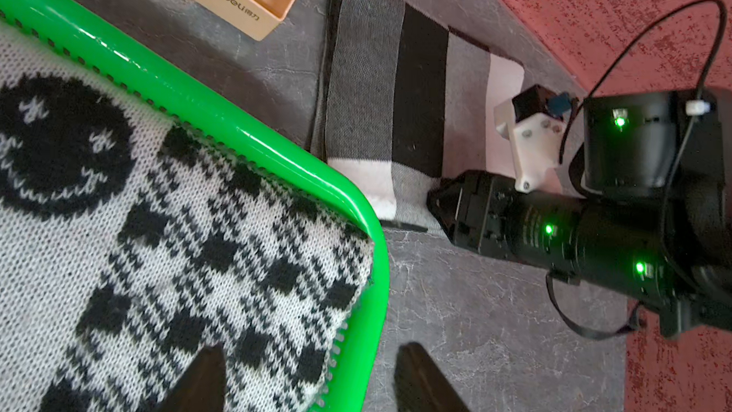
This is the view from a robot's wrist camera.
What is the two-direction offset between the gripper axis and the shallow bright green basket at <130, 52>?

Left 9.1cm / up 4.5cm.

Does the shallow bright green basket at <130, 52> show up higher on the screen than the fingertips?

Yes.

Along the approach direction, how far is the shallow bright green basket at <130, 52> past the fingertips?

Around 12.6cm.

